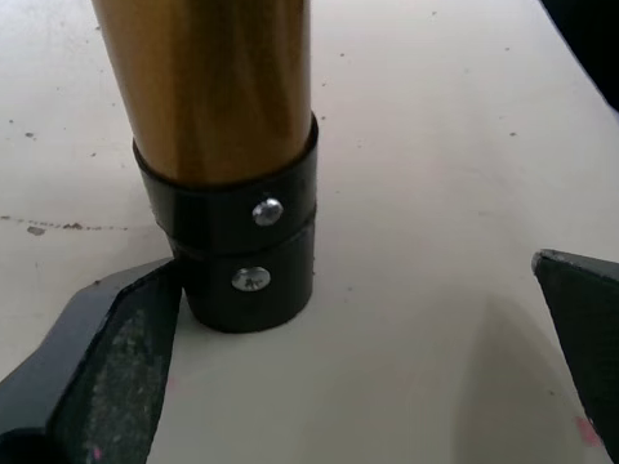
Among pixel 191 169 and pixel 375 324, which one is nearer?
pixel 191 169

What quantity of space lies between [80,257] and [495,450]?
0.301ft

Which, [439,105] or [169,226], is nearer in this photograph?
[169,226]

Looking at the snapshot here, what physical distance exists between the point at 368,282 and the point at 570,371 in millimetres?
42

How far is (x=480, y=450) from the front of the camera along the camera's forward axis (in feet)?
0.290

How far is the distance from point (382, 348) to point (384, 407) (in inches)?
0.47

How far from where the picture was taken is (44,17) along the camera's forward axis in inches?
7.43

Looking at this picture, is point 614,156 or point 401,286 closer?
point 401,286

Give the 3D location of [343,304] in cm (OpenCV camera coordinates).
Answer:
(0.7, 1.5, 10.7)

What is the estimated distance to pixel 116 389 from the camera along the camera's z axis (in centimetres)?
6.8

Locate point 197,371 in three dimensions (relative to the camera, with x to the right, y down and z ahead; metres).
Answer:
(-0.021, 0.026, 0.096)

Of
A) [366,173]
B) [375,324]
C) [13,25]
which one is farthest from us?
[13,25]

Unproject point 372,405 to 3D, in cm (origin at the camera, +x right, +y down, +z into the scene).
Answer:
(1.1, 3.1, 9.3)

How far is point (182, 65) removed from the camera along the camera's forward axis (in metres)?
0.064

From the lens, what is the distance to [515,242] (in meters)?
0.120

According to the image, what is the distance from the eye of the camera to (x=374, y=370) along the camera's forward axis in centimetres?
9.8

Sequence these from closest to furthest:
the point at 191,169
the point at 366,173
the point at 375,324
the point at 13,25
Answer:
the point at 191,169, the point at 375,324, the point at 366,173, the point at 13,25

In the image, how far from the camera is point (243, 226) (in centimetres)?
8.1

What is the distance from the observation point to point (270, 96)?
7.0 centimetres

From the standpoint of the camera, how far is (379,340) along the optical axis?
0.102 metres

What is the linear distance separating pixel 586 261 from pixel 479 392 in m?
0.031

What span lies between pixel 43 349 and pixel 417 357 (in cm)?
6.6
